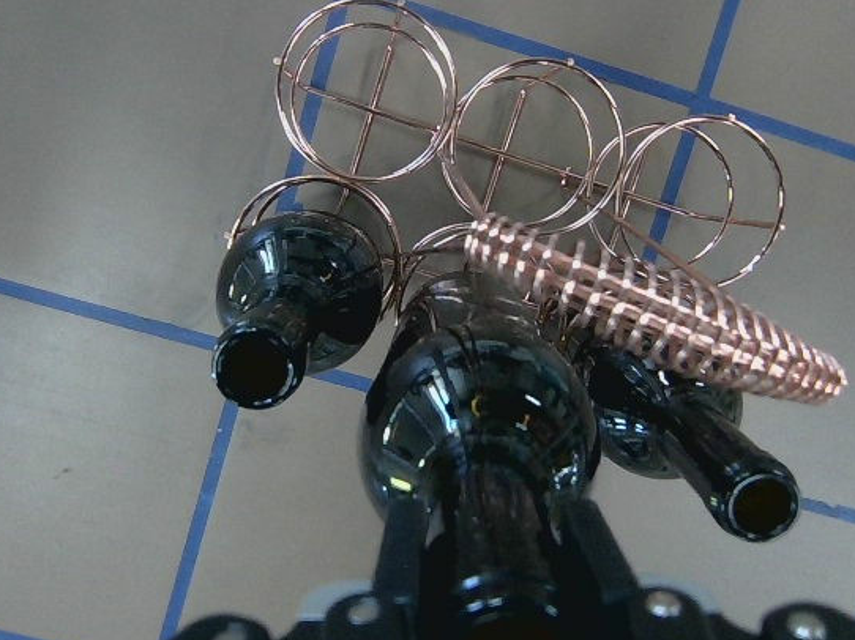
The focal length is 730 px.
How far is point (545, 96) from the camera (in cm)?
46.2
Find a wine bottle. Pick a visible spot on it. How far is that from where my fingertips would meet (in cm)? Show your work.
Where the fingertips would meet: at (492, 546), depth ≈ 16.0 cm
Wine bottle: at (298, 284), depth ≈ 28.0 cm
Forward = object depth - fingertip depth = 28.0 - 16.0 = 12.0 cm
Right of the fingertips ≈ -6.6 cm
Down from the fingertips ≈ -5.5 cm
Distance = √(forward² + right² + down²) = √(12.0² + (-6.6)² + (-5.5)²) = 14.8 cm
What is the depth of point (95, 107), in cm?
44.8
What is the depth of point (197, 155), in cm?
45.6
